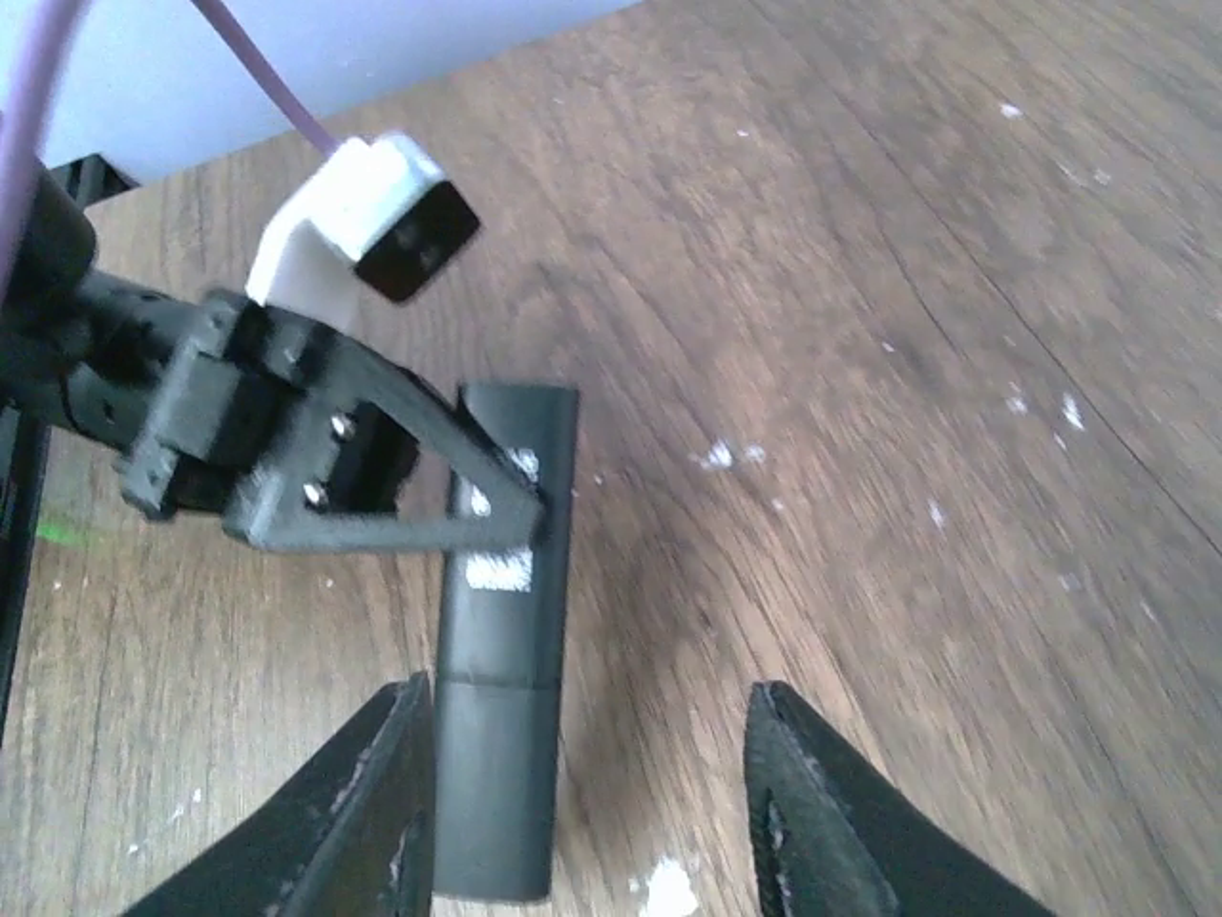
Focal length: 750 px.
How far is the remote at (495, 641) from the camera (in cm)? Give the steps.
Physical size ~ 3.7 cm
Edges: (439, 638), (563, 645)
Apparent size = sqrt((563 - 439)**2 + (645 - 638)**2) = 124 px
Distance from the camera = focal length * physical size / apparent size = 750 * 3.7 / 124 = 22.4 cm
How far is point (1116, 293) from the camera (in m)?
0.316
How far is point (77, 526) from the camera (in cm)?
36.7
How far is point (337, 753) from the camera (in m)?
0.074
